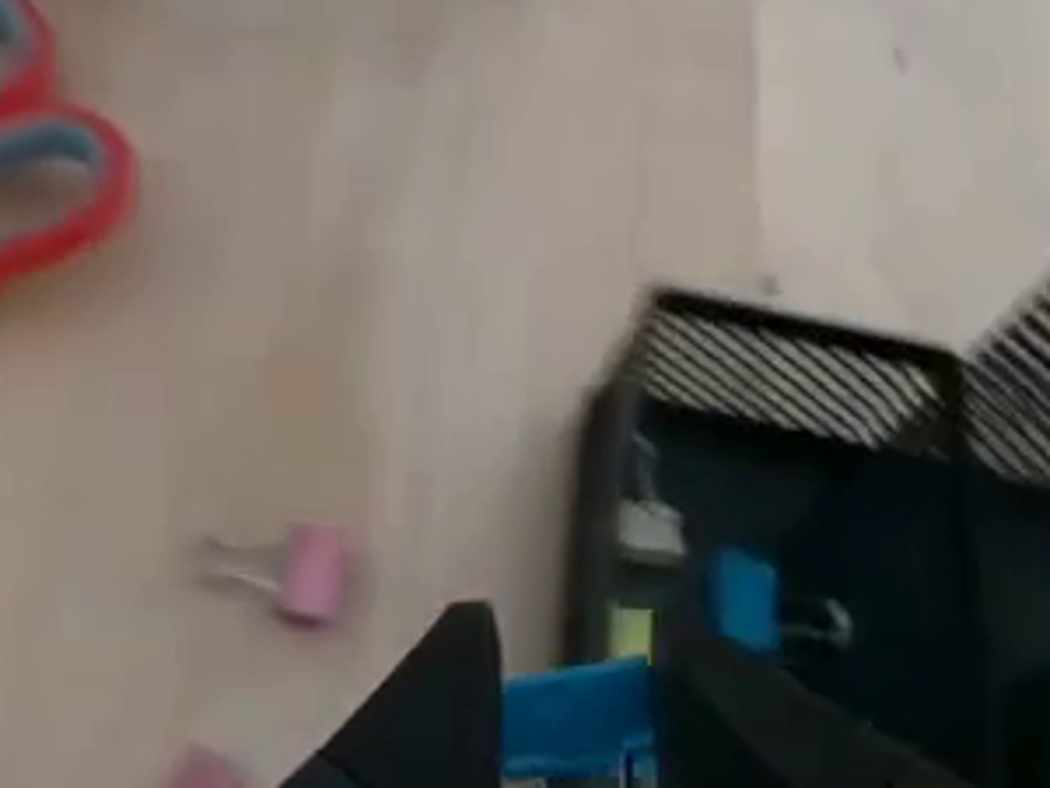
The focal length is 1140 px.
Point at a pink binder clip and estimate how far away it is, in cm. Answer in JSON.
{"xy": [292, 572], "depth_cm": 18.3}
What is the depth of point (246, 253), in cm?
21.0
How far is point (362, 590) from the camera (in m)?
0.184
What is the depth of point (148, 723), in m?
0.168
